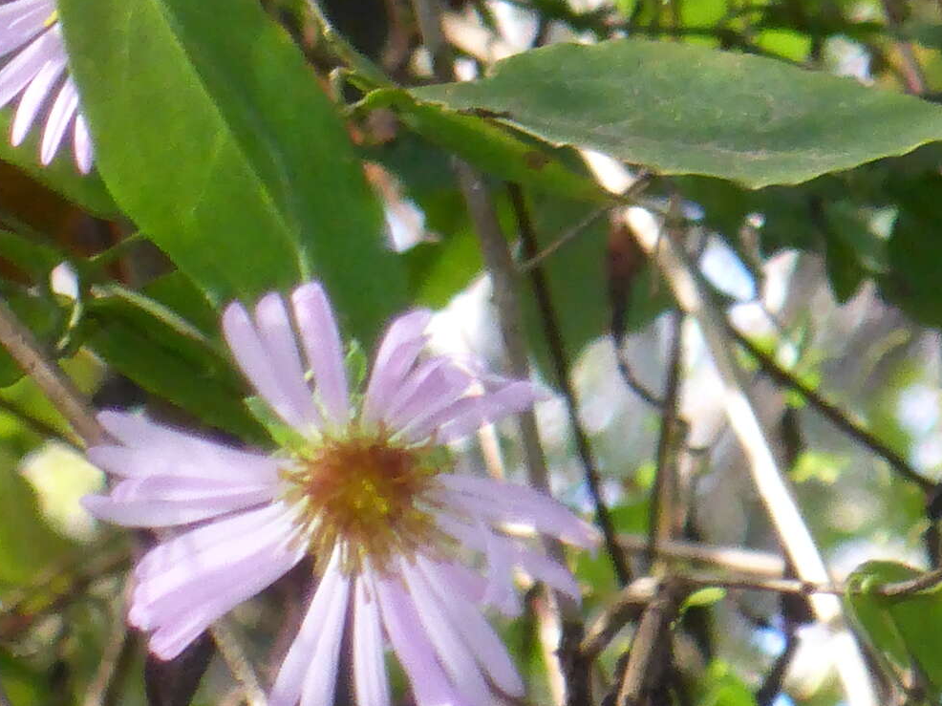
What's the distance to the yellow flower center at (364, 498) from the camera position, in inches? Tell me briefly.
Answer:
Roughly 9.8 in.
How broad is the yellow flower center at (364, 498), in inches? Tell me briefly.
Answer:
About 0.5 in.
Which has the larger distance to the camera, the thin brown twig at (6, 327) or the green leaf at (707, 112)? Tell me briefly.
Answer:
the thin brown twig
